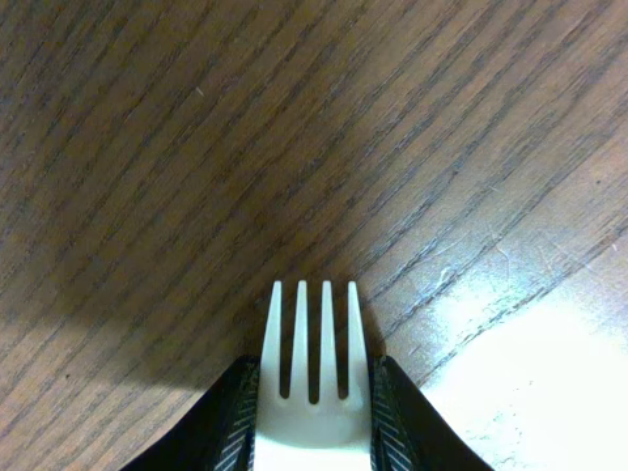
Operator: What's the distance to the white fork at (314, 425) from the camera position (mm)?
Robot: 95 millimetres
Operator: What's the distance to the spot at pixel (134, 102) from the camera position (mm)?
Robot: 80 millimetres
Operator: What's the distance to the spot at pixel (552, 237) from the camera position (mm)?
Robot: 86 millimetres
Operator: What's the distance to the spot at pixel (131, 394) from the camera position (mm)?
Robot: 100 millimetres
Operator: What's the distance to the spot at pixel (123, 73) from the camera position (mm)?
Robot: 78 millimetres
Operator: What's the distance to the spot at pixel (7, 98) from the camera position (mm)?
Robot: 80 millimetres
